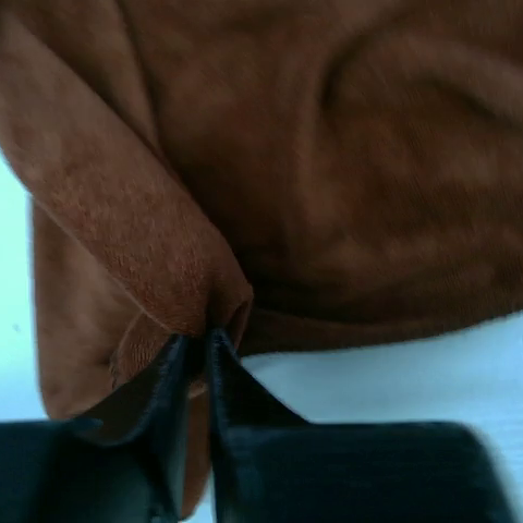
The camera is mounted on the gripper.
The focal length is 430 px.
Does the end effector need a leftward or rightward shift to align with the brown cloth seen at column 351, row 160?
right
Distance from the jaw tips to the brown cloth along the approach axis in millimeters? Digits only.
55
